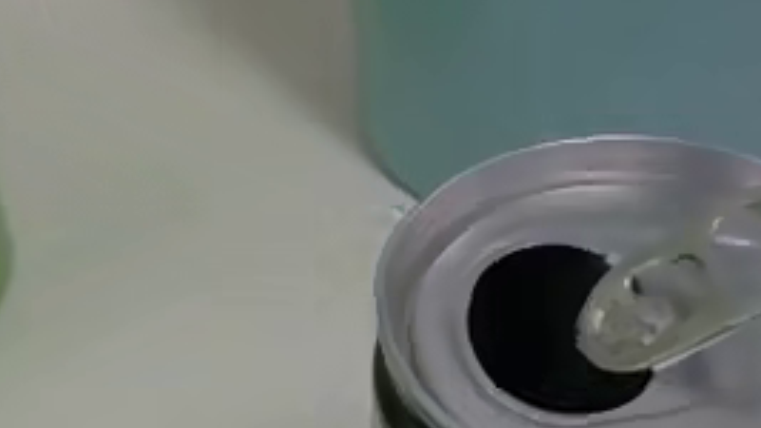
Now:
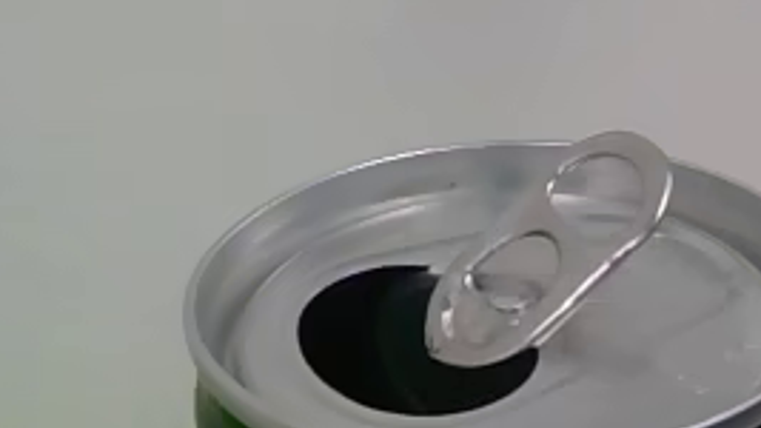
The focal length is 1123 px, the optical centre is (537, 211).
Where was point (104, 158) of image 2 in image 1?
out of view
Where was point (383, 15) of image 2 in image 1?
out of view
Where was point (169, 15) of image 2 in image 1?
out of view
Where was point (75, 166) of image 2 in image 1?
out of view
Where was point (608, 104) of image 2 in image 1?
out of view
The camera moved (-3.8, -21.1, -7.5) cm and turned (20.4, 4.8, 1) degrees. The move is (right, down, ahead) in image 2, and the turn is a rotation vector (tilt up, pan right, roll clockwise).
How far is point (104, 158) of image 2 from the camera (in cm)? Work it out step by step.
Same point in image 1: out of view, so can't triangulate
Depth ≈ 39.6 cm
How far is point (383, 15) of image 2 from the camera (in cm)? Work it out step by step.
Same point in image 1: out of view, so can't triangulate
Depth ≈ 46.0 cm
